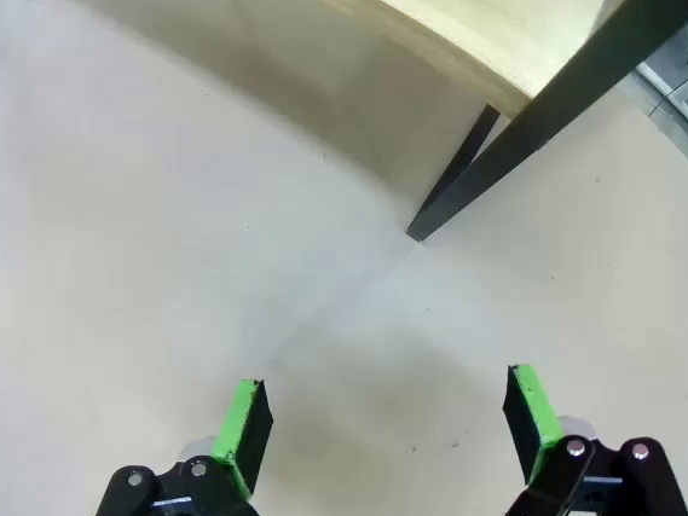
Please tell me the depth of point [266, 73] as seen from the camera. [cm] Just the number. 27.2
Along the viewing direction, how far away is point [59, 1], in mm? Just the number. 271
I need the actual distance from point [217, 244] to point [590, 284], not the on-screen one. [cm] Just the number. 24.8
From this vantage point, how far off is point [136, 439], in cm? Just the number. 23.3
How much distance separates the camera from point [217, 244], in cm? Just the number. 25.4
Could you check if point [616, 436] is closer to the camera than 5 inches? no
